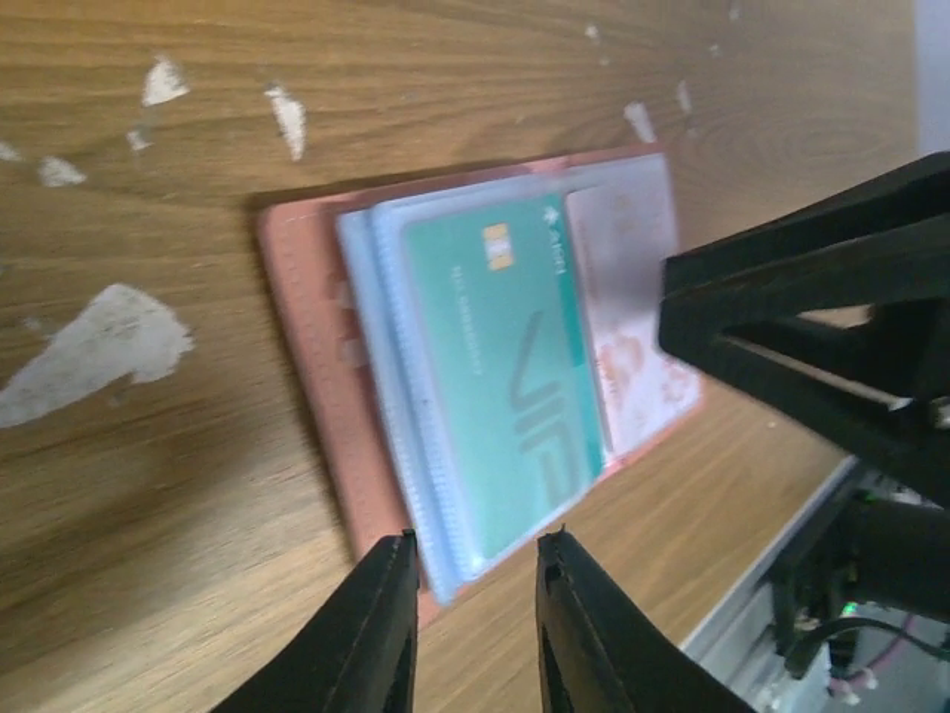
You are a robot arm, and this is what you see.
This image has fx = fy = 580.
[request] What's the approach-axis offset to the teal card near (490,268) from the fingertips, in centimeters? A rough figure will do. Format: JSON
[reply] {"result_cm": 7}
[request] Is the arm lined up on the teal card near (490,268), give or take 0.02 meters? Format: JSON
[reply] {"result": false}
